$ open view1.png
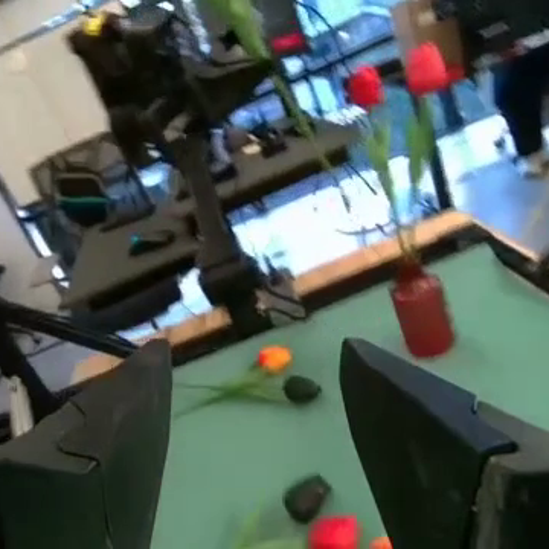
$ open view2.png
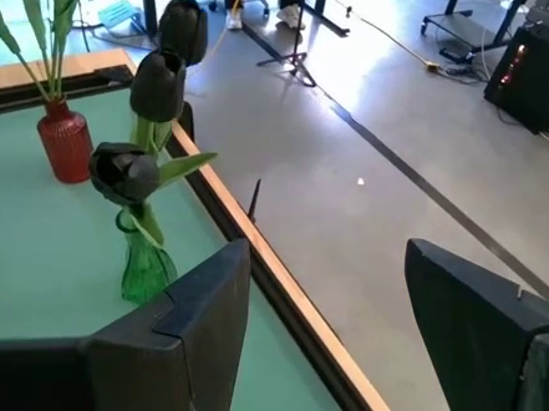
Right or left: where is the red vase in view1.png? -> right
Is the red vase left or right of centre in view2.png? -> left
